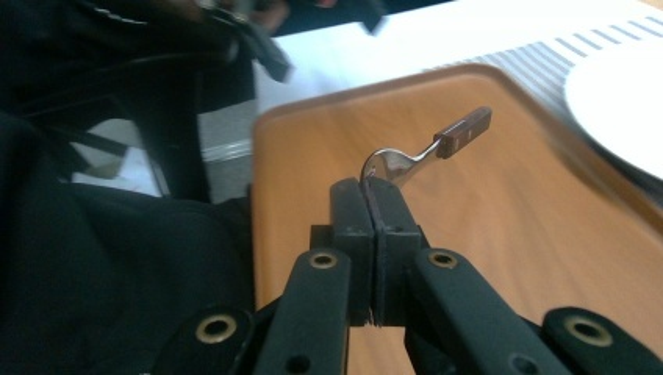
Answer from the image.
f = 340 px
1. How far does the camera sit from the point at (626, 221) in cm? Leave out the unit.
22.4
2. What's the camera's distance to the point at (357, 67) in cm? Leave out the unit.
41.7
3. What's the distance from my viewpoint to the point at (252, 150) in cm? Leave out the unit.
33.1
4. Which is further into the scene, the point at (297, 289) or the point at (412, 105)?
point at (412, 105)
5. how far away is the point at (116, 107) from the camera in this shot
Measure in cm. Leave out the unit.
46.3
